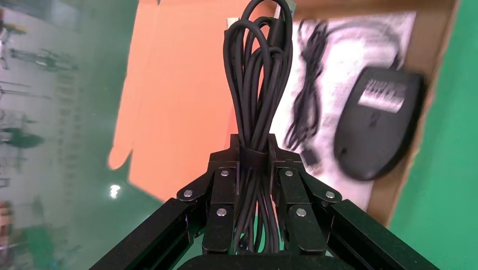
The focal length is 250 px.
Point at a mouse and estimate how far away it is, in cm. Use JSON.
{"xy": [378, 124], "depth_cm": 21.4}
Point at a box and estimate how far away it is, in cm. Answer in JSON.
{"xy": [434, 67], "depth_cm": 19.7}
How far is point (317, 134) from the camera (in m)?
0.257
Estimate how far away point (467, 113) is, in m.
0.189
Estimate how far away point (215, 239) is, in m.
0.081
